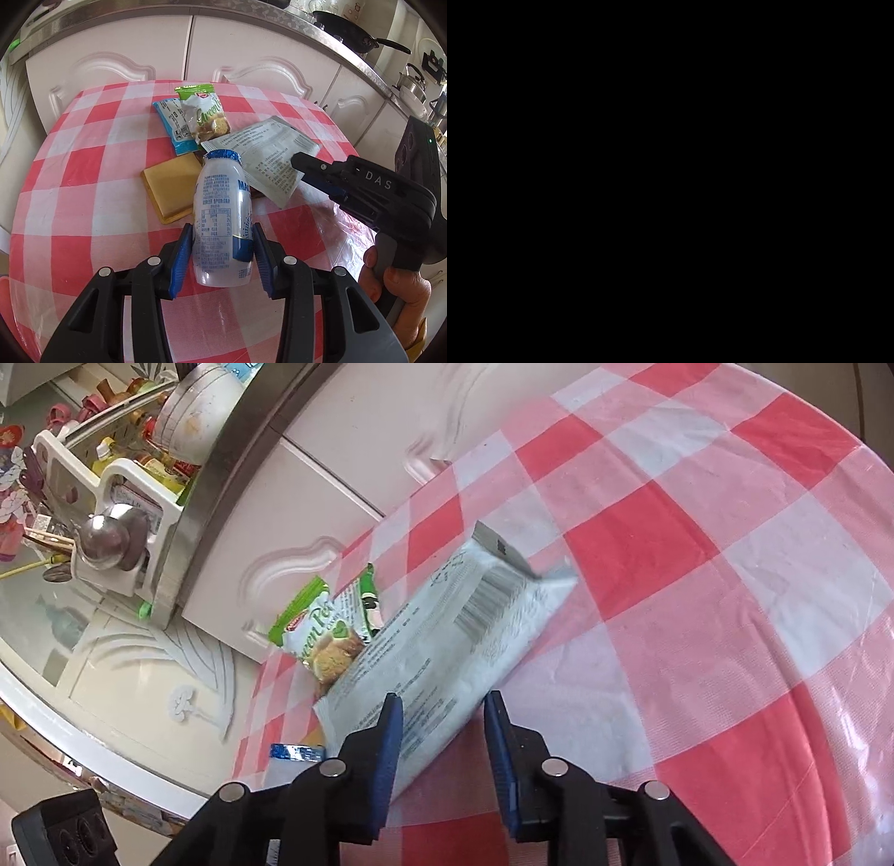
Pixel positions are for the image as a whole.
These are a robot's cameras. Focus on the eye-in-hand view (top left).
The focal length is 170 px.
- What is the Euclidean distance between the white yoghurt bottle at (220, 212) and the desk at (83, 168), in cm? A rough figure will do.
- 17 centimetres.
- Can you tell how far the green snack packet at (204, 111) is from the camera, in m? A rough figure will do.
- 0.17 metres.
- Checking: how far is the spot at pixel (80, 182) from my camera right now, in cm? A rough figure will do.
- 14 centimetres.
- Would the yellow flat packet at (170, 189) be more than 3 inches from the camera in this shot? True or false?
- True.
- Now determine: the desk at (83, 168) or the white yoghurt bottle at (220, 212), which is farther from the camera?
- The desk.
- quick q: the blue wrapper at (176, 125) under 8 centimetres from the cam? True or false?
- False.
